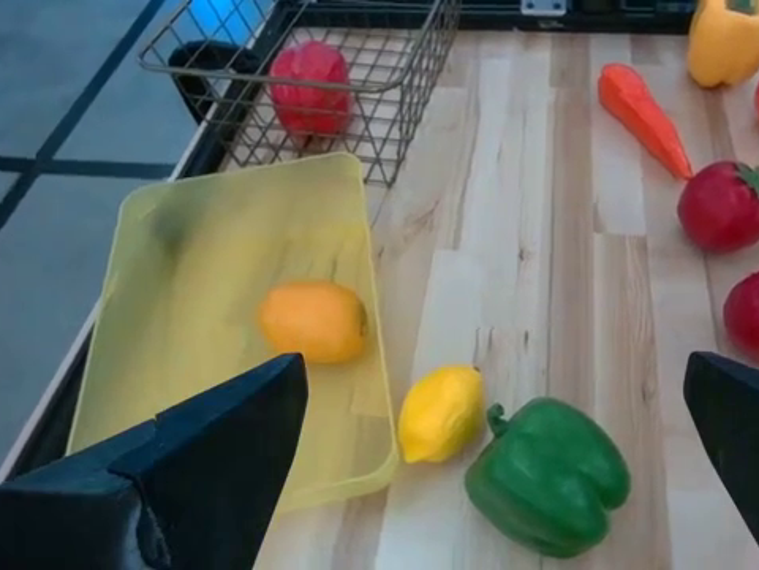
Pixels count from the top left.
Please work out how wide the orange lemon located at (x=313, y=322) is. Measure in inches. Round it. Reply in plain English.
The width of the orange lemon located at (x=313, y=322) is 3 inches.
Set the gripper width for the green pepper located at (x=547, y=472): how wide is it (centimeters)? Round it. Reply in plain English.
The span of the green pepper located at (x=547, y=472) from edge to edge is 8 centimeters.
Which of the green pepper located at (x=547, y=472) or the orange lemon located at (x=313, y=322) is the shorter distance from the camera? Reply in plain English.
Measured from the camera, the closer of the green pepper located at (x=547, y=472) and the orange lemon located at (x=313, y=322) is the green pepper.
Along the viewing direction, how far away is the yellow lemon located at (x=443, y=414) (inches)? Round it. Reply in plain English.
Along the camera's viewing axis, the yellow lemon located at (x=443, y=414) is 12 inches out.
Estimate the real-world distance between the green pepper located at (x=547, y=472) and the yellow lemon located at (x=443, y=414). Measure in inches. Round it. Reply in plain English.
The actual distance between the green pepper located at (x=547, y=472) and the yellow lemon located at (x=443, y=414) is close to 3 inches.
